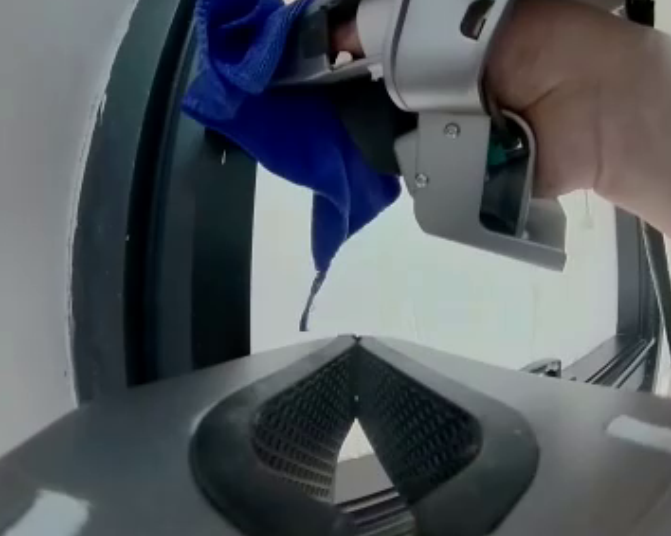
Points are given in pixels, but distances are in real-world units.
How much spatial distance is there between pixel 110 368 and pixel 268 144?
14.1 centimetres

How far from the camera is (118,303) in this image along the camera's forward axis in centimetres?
12.8

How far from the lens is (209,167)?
14.5 cm

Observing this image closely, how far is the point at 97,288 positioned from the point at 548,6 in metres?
0.231

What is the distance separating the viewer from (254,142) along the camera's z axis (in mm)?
136

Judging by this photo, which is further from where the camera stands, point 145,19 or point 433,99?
point 145,19

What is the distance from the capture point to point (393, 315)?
11.38 inches

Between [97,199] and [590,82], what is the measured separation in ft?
0.734

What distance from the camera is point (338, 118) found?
0.131 meters

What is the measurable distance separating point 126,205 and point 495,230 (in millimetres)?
176

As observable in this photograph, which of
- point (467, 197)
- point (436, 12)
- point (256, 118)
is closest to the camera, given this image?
point (436, 12)

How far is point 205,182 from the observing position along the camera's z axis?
5.72 inches

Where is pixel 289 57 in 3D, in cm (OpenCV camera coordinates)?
(-2.4, -9.9, 11.2)

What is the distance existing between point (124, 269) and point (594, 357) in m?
0.723

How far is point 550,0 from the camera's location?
5.9cm

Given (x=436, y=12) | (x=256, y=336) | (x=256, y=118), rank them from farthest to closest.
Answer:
(x=256, y=336) → (x=256, y=118) → (x=436, y=12)

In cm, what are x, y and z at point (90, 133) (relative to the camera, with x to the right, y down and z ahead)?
(-13.1, -6.3, 11.4)

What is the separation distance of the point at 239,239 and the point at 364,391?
10.5 cm

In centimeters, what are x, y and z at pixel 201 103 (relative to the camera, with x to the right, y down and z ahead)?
(-7.1, -8.2, 12.4)

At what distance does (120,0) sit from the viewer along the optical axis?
3.95 inches

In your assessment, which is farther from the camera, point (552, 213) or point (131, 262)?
point (131, 262)

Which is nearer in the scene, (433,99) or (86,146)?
(433,99)

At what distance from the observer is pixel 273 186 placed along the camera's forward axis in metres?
0.241
